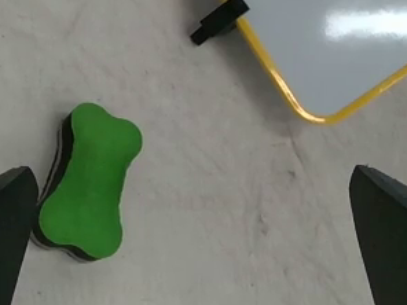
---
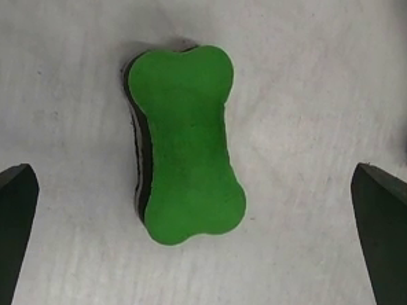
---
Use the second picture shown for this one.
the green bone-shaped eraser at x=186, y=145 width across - 0.036 metres
